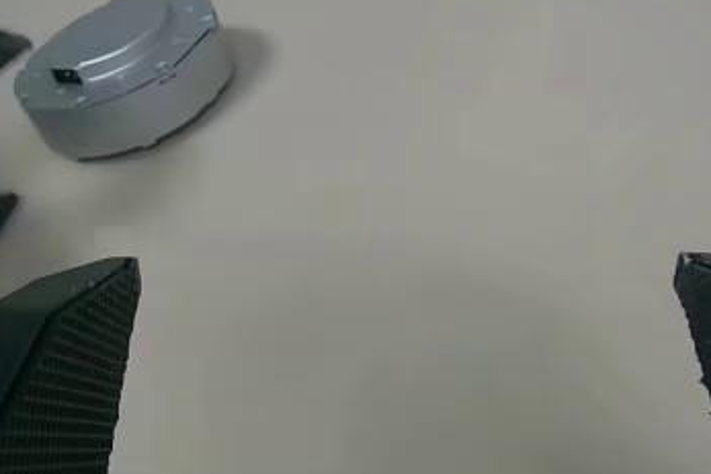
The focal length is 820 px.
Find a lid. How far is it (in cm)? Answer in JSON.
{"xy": [123, 68], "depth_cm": 33.4}
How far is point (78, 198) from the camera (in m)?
0.34
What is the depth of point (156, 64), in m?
0.33
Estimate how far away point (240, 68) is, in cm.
37.5
